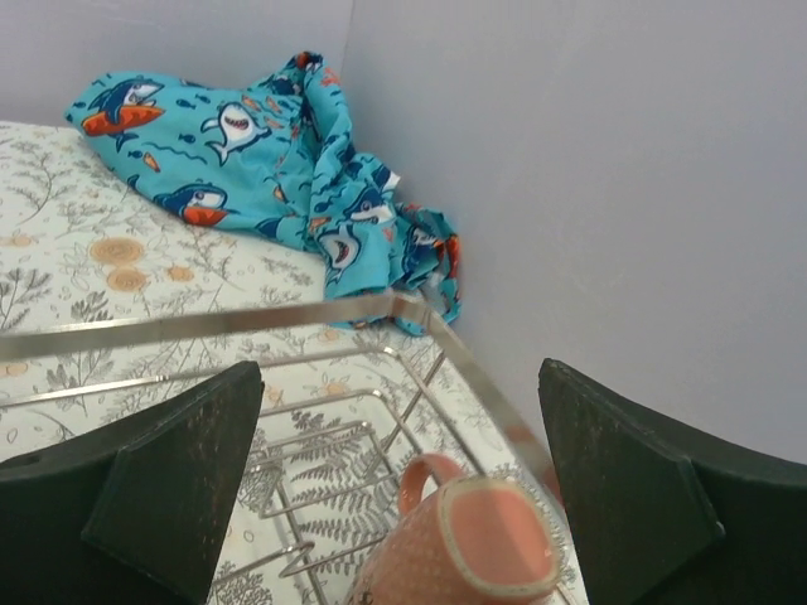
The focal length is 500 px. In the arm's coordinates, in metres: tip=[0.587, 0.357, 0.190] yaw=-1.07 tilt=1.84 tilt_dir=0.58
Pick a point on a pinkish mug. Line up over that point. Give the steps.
Pinkish mug: pixel (472, 545)
Going straight down, the gripper lands: below the image
Offset right in the image ≈ 0.039 m
Offset up in the image ≈ -0.023 m (as if seen from straight overhead; perspective puts the point's pixel above the landing spot)
Image right, in the arm's axes = (cos(yaw), sin(yaw)) = (cos(-1.07), sin(-1.07)) = (0.480, -0.877)
Image up, in the arm's axes = (-sin(yaw), cos(yaw)) = (0.877, 0.480)
Move = offset right · image right + offset up · image up = 0.039 · (0.480, -0.877) + (-0.023) · (0.877, 0.480) = (-0.001, -0.045) m
Target = tip + move = (0.587, 0.357) + (-0.001, -0.045) = (0.586, 0.312) m
Length of the move = √((-0.001)² + (-0.045)²) = 0.045 m
Already lined up (within 0.02 m)? 0.045 ≥ 0.02, so no
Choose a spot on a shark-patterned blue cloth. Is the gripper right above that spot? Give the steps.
Shark-patterned blue cloth: pixel (261, 160)
Going straight down, the gripper lands: below the image
Offset right in the image ≈ -0.121 m
Offset up in the image ≈ 0.384 m
Image right, in the arm's axes = (cos(yaw), sin(yaw)) = (cos(-1.07), sin(-1.07)) = (0.480, -0.877)
Image up, in the arm's axes = (-sin(yaw), cos(yaw)) = (0.877, 0.480)
Move = offset right · image right + offset up · image up = -0.121 · (0.480, -0.877) + 0.384 · (0.877, 0.480) = (0.279, 0.290) m
Target = tip + move = (0.587, 0.357) + (0.279, 0.290) = (0.866, 0.647) m
Length of the move = √(0.279² + 0.290²) = 0.402 m
Lined up (within 0.02 m)? 0.402 ≥ 0.02, so no
